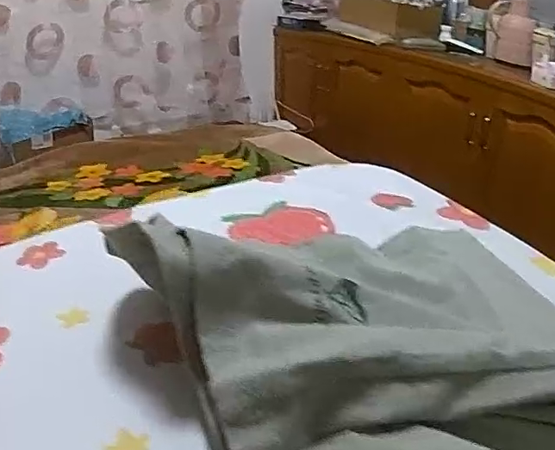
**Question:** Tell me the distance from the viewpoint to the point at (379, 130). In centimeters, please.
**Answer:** Roughly 182.5 centimeters.

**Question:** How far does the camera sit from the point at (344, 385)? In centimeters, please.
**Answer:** Roughly 18.4 centimeters.

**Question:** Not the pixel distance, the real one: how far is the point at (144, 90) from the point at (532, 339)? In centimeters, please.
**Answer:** Roughly 195.5 centimeters.

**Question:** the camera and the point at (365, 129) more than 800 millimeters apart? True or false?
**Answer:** True.

